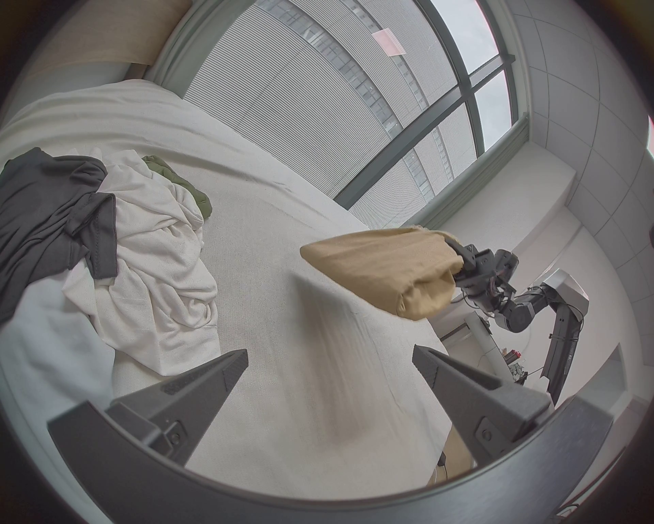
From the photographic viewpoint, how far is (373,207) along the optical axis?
60.67 inches

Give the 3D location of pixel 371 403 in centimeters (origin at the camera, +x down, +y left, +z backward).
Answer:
(25.2, -8.1, -26.2)

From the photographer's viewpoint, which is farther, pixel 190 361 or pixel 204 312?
pixel 204 312

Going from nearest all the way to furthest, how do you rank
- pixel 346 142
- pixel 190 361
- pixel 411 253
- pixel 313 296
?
pixel 190 361
pixel 411 253
pixel 313 296
pixel 346 142

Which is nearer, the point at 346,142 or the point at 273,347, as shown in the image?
the point at 273,347

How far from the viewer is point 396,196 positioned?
1514 mm

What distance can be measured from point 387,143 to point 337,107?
504 mm

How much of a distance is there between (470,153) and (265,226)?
222.0 centimetres

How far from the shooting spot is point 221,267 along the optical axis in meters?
0.24

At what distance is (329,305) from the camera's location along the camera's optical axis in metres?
0.37

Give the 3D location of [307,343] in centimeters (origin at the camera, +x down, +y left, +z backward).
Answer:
(12.9, 3.0, -26.6)

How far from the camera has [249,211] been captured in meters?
0.38

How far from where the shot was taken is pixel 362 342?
1.202 feet

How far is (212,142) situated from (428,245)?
0.66m

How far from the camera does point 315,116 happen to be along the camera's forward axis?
92.8 centimetres

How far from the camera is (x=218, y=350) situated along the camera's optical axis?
0.16 meters

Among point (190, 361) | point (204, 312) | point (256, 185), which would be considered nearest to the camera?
point (190, 361)

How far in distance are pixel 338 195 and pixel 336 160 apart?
12.26 inches

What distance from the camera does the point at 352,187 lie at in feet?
4.54

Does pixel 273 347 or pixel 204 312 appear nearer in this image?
pixel 204 312

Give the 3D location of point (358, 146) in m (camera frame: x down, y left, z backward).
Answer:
(-0.869, -0.238, -1.167)

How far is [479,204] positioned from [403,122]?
1.32m

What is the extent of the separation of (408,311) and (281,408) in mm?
181
